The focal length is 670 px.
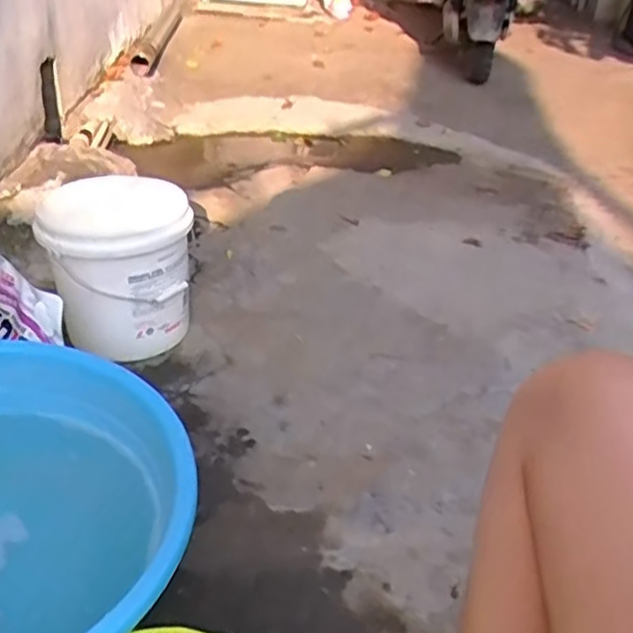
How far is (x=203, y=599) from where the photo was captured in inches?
32.36

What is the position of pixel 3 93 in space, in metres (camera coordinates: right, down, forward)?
(-0.810, -0.577, 1.734)

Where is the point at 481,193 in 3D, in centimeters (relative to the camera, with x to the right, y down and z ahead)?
(54.8, -40.8, 221.7)

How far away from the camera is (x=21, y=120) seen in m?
1.836

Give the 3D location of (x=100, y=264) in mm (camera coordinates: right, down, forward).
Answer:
(-362, -88, 1123)

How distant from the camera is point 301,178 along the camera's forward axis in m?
2.154

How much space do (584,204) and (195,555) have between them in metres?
1.673

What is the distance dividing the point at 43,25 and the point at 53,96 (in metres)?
0.226

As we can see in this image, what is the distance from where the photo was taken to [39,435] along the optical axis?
88.0cm

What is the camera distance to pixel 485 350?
1419mm

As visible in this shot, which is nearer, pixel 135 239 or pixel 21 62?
pixel 135 239

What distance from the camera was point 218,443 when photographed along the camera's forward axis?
1.065 meters

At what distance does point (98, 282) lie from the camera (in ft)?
3.718

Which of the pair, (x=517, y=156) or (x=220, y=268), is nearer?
(x=220, y=268)

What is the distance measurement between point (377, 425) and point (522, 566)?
0.635 metres

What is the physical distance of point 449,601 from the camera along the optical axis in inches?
33.25

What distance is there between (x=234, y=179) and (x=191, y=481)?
1.538m

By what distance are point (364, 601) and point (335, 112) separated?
2.221 meters

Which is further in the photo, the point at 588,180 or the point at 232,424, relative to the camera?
the point at 588,180

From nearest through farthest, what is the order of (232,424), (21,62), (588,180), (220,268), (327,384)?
1. (232,424)
2. (327,384)
3. (220,268)
4. (21,62)
5. (588,180)

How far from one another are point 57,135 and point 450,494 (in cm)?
179.9

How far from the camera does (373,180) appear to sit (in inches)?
85.42

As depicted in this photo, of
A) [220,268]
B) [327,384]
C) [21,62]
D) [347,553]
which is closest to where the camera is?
[347,553]
